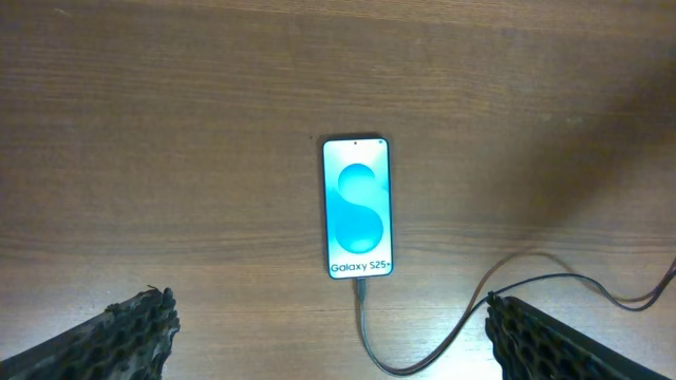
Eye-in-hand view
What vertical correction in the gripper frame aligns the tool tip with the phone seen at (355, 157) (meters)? Move the gripper 0.064 m down.
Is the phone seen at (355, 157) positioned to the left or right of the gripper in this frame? Going by the photo, right.
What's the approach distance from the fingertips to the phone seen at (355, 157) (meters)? 0.291 m from the fingertips.
